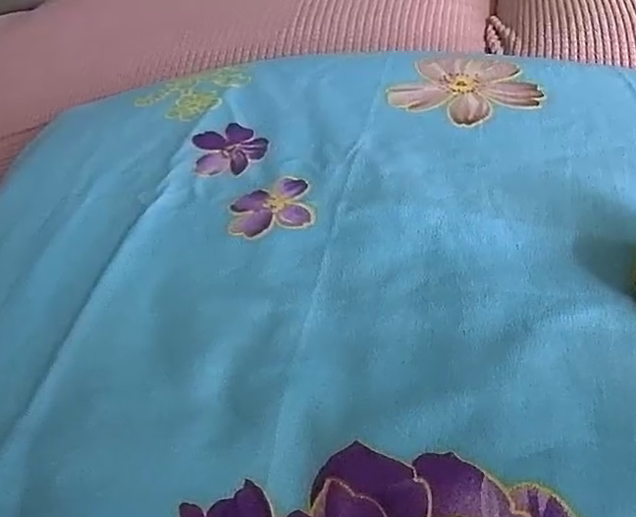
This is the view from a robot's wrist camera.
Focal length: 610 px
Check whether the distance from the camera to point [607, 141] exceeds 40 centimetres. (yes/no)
no
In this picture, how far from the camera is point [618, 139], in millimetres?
289 millimetres
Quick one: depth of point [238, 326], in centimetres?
23.2 centimetres
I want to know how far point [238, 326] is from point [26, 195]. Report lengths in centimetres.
19.6 centimetres
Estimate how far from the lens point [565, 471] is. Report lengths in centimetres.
16.5 centimetres
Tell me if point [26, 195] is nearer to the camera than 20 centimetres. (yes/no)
no
